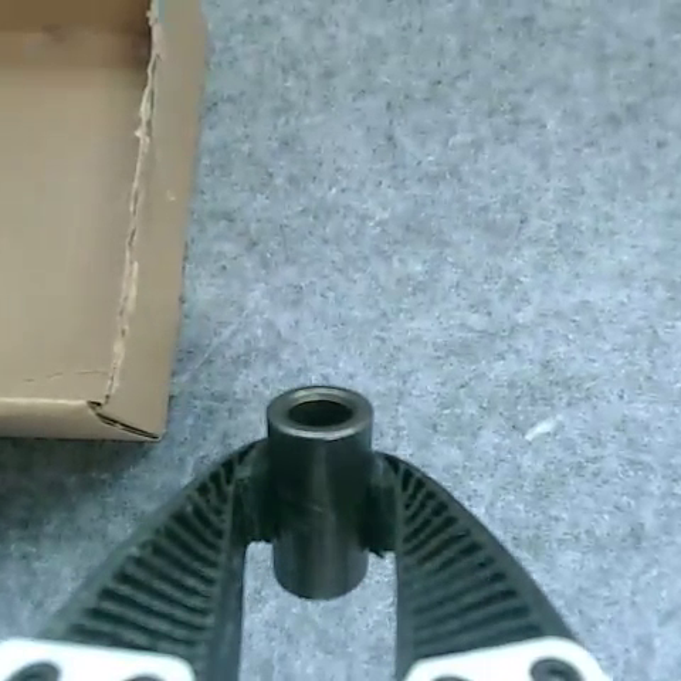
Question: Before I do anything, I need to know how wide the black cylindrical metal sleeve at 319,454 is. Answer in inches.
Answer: 0.7 inches

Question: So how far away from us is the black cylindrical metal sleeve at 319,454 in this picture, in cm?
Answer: 10.8 centimetres

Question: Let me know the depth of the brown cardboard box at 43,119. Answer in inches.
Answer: 8.9 inches

